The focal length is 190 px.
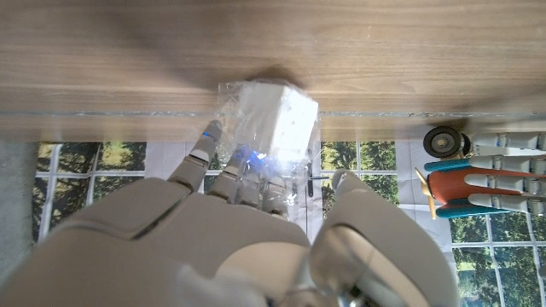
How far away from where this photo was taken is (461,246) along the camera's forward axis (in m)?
0.552

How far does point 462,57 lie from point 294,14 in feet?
0.460

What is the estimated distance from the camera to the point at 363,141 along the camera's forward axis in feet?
1.834

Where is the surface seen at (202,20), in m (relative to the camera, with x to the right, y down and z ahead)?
(-0.041, -0.072, 0.106)

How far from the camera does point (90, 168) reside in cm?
50.8

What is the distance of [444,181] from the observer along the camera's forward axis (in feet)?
1.256

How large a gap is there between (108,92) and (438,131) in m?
0.532

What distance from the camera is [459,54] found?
14.1 cm

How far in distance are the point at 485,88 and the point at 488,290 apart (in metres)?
0.657

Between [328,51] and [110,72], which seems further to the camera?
[110,72]

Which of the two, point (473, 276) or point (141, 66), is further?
point (473, 276)

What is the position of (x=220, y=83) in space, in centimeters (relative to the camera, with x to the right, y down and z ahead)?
(-5.2, -6.7, 17.8)

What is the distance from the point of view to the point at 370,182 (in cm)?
55.3

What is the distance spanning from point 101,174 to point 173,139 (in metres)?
0.217

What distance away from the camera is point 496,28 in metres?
0.116

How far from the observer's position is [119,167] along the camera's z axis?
1.652 ft

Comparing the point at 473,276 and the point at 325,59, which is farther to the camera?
the point at 473,276
